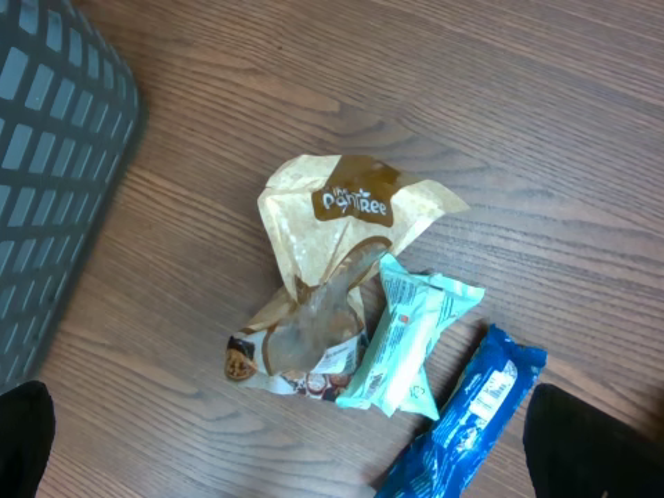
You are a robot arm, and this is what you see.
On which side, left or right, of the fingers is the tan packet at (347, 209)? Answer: right
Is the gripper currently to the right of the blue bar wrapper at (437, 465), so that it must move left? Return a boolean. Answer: False
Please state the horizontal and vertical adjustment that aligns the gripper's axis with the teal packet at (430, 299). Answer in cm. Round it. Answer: 11 right, then 11 down
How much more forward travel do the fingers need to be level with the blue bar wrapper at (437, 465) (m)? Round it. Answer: 0.16
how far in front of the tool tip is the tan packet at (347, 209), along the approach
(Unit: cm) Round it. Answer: 22
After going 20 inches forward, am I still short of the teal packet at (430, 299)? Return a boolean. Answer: False
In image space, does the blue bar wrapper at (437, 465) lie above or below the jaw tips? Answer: Below
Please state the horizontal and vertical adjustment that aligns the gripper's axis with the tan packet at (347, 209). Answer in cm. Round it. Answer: 4 right, then 4 down
